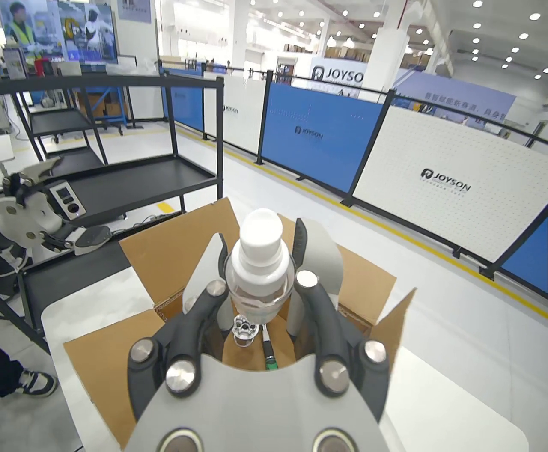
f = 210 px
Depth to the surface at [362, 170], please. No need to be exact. roughly 85 in
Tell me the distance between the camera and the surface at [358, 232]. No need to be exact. roughly 77 in
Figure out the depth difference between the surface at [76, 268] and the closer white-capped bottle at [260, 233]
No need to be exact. roughly 30 in
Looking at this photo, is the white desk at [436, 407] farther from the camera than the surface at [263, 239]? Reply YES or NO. YES
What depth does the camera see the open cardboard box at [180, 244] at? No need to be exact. roughly 15 in
